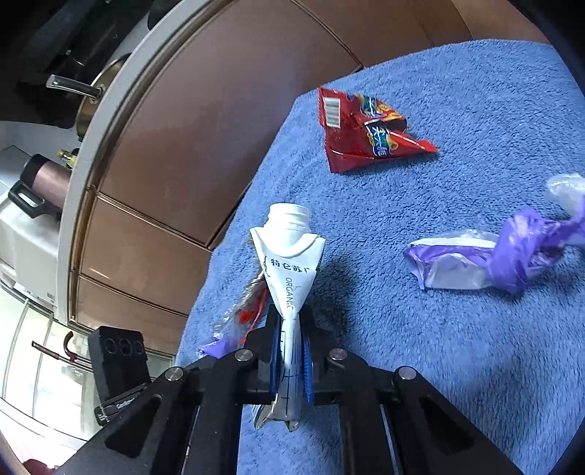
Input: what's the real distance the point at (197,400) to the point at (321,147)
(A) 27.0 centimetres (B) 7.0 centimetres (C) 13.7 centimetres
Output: (A)
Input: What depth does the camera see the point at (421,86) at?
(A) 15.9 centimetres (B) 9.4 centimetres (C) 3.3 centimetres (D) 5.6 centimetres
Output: (A)
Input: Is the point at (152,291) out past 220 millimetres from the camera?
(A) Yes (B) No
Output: (A)
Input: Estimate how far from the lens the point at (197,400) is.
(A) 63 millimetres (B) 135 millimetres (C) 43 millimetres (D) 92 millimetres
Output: (A)
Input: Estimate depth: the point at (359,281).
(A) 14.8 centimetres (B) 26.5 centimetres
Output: (A)
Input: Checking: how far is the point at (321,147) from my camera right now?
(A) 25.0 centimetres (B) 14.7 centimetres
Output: (A)
